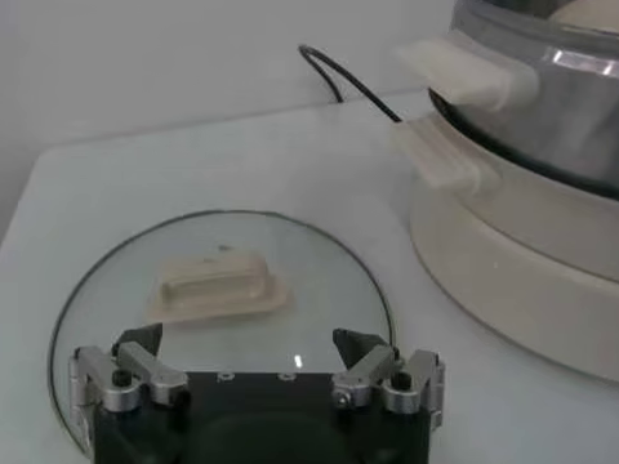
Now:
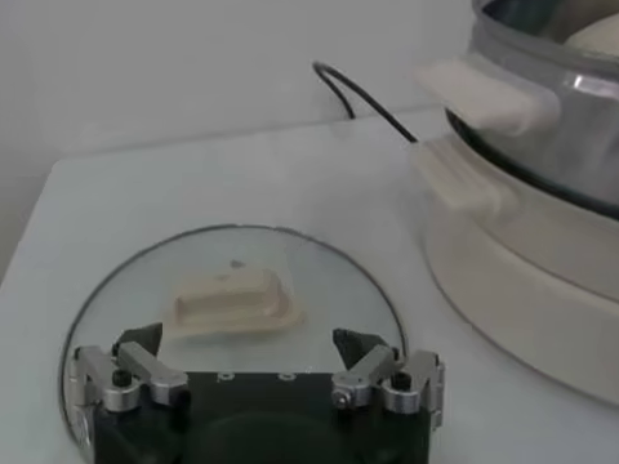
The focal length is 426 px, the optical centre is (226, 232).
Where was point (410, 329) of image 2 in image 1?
[396, 309]
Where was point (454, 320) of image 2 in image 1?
[440, 298]
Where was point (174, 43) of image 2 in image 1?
[157, 28]
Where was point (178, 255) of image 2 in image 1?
[166, 242]
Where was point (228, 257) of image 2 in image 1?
[215, 241]
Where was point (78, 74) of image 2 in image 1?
[60, 61]
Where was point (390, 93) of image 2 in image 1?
[376, 76]
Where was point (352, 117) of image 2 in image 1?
[340, 101]
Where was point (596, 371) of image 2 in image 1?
[575, 344]
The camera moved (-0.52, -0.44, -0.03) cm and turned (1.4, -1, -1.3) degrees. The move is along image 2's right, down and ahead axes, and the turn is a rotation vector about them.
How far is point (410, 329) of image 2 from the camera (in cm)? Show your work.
Same point in image 1: (396, 309)
Lens distortion: small
With the camera's turn undone = (396, 309) rotated by (-1.4, 1, 1.3) degrees = (404, 324)
Disparity in x = 404 − 410 = -6 px, too small to triangulate
Estimated depth ≈ 35.0 cm
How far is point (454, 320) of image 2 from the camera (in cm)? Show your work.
Same point in image 1: (440, 298)
Lens distortion: small
With the camera's turn undone = (440, 298) rotated by (-1.4, 1, 1.3) degrees = (449, 314)
Disparity in y = 314 − 320 = -6 px, too small to triangulate
Estimated depth ≈ 35.3 cm
